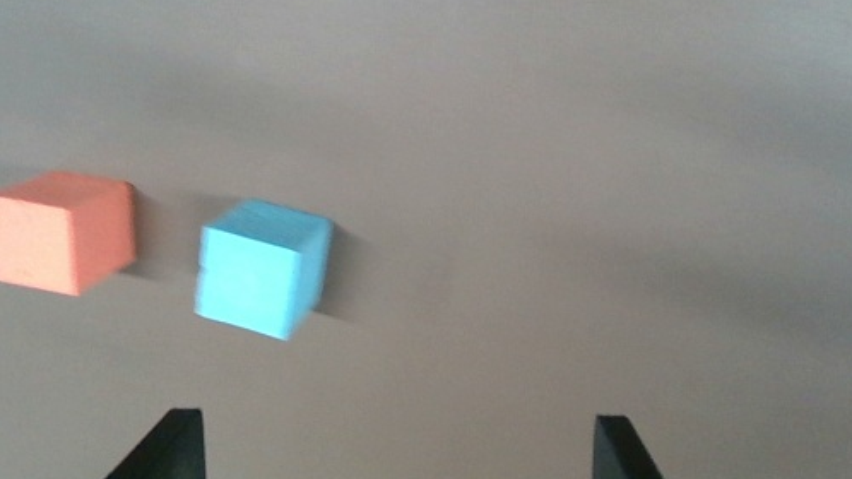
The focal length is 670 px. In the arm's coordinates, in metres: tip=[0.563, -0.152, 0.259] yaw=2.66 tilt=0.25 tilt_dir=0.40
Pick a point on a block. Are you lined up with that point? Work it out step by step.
Block: pixel (62, 233)
Spot straight below the gripper: (493, 181)
Offset right in the image ≈ -0.263 m
Offset up in the image ≈ -0.024 m
Image right, in the arm's axes = (cos(yaw), sin(yaw)) = (cos(2.66), sin(2.66)) = (-0.886, 0.463)
Image up, in the arm's axes = (-sin(yaw), cos(yaw)) = (-0.463, -0.886)
Move = offset right * image right + offset up * image up = -0.263 * (-0.886, 0.463) + (-0.024) * (-0.463, -0.886) = (0.244, -0.101) m
New position = tip + move = (0.563, -0.152) + (0.244, -0.101) = (0.807, -0.253) m
Distance to move = sqrt(0.244^2 + (-0.101)^2) = 0.264 m
Lined up (within 0.02 m)? 0.264 >= 0.02, so no
